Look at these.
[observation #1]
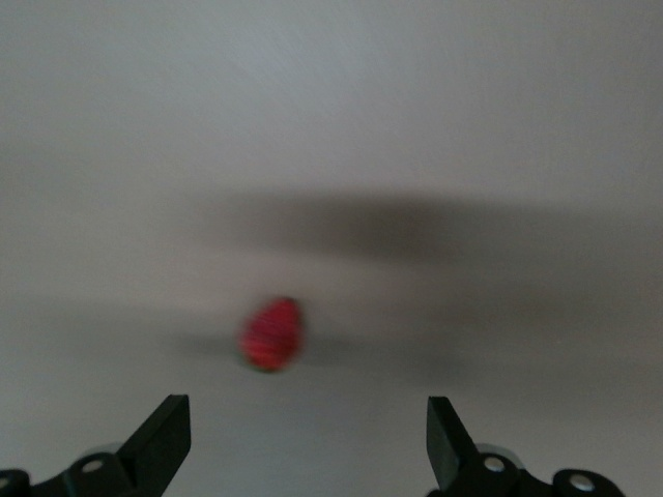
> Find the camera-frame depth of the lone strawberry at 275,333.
I'd say 7.9 inches.
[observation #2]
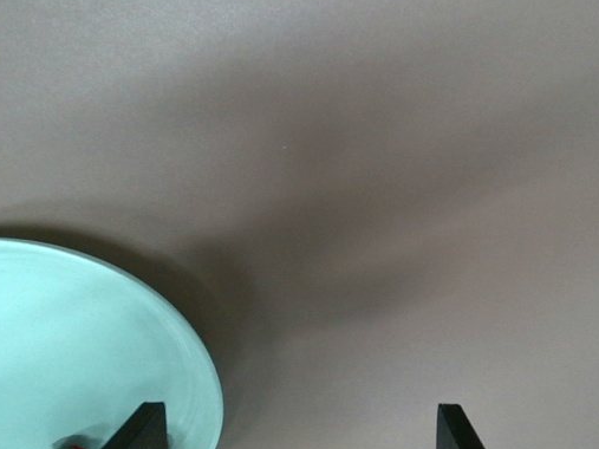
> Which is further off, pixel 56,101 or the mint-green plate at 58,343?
I'd go with the mint-green plate at 58,343.
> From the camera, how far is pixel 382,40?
Estimated at 8.4 inches.
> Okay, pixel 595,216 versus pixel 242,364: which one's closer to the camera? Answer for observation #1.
It's pixel 595,216.
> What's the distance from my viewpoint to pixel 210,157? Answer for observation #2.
That's 8.9 inches.
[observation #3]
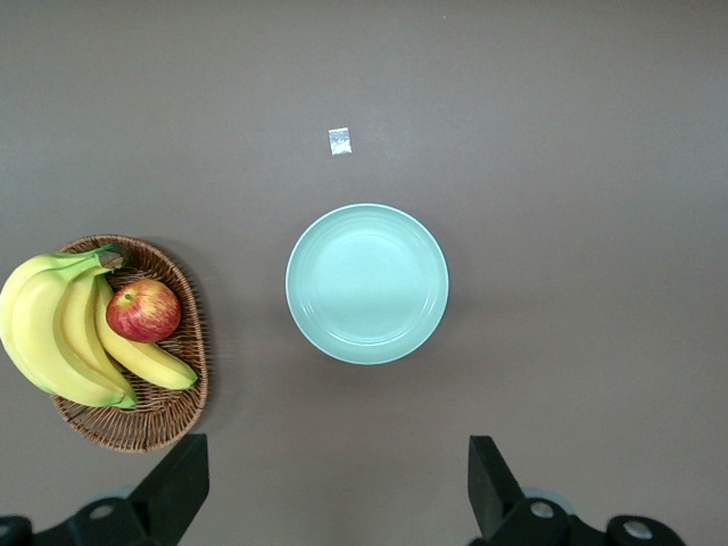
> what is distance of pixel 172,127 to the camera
The camera is 21.1 inches from pixel 172,127.
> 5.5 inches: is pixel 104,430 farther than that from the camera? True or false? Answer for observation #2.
true
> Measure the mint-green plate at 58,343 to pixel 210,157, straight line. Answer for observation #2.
Best guess: 5.1 inches.
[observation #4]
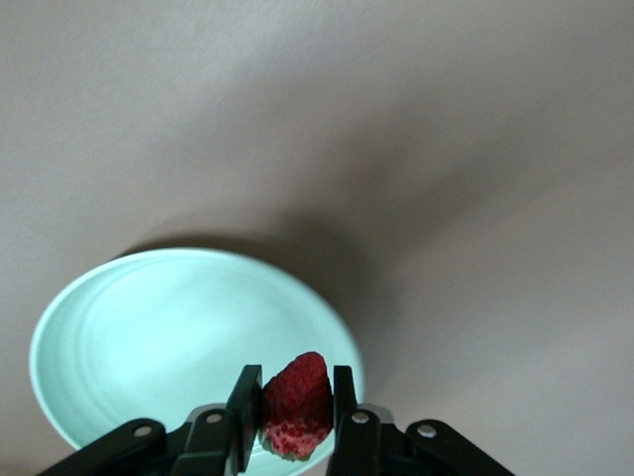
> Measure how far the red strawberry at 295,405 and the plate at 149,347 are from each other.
About 5.8 inches apart.
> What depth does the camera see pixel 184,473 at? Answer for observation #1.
It's 9.8 inches away.
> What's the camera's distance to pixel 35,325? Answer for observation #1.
It's about 8.8 inches away.
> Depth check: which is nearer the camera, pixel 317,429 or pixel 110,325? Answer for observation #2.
Going with pixel 110,325.
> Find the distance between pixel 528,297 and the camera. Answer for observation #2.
It's 10.9 inches away.
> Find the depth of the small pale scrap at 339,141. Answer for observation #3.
It's about 21.0 inches away.
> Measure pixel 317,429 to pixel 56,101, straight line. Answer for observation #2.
~9.5 inches
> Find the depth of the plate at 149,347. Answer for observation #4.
Estimated at 9.6 inches.
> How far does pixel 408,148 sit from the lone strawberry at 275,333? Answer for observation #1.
Estimated: 4.4 inches.
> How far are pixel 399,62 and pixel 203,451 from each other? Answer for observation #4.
Around 7.2 inches, point to point.
